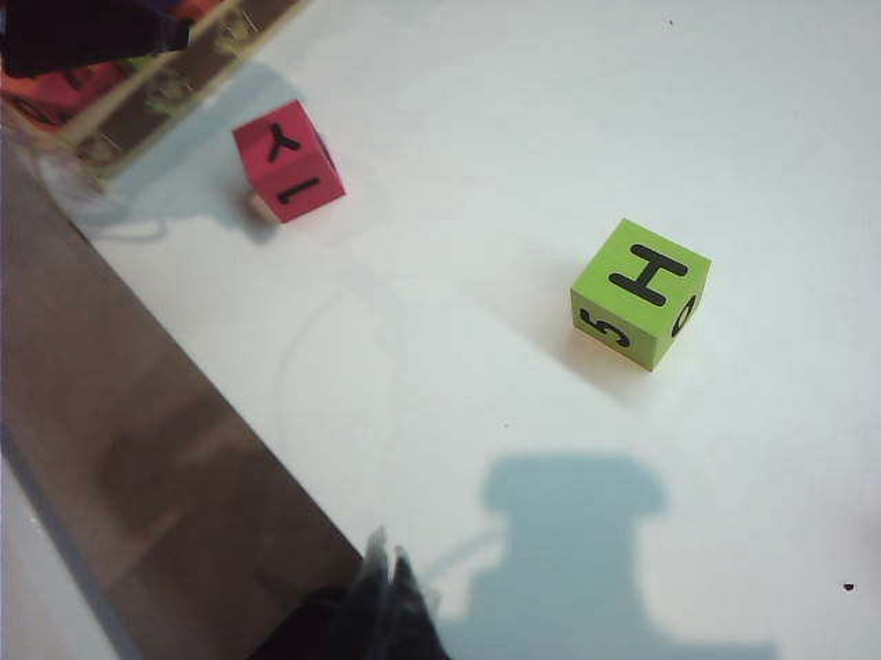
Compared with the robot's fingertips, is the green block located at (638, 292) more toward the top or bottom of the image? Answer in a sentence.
The green block located at (638, 292) is closer to the top edge than the robot's fingertips.
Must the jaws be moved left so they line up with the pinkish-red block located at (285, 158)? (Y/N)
Y
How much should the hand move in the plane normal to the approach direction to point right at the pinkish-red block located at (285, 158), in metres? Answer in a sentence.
The in-plane displacement from the gripper axis to the pinkish-red block located at (285, 158) amounts to 0.103 m left and 0.037 m down.
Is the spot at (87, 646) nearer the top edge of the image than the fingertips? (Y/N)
N.
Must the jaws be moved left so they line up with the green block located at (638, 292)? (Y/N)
N
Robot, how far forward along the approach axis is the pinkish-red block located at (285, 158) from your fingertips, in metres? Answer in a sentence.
The forward offset of the pinkish-red block located at (285, 158) from the gripper's fingertips along the approach axis is 0.339 m.
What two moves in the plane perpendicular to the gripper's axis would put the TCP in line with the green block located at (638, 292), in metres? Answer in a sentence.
To center the green block located at (638, 292) on the tool axis, the gripper moves 0.101 m right and 0.069 m down.
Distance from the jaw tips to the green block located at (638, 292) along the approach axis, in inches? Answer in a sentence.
The gripper's remaining advance to be level with the green block located at (638, 292) is 8.7 in.
